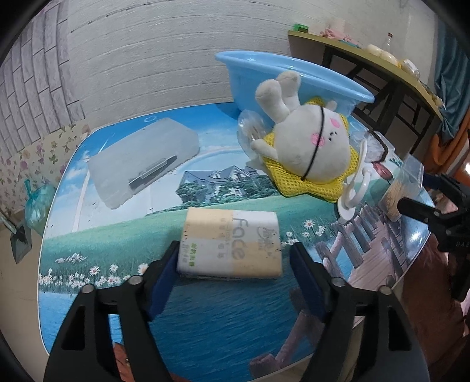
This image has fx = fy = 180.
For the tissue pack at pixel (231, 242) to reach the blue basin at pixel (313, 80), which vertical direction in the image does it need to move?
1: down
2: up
2
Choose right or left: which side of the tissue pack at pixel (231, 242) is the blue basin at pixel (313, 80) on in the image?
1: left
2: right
2
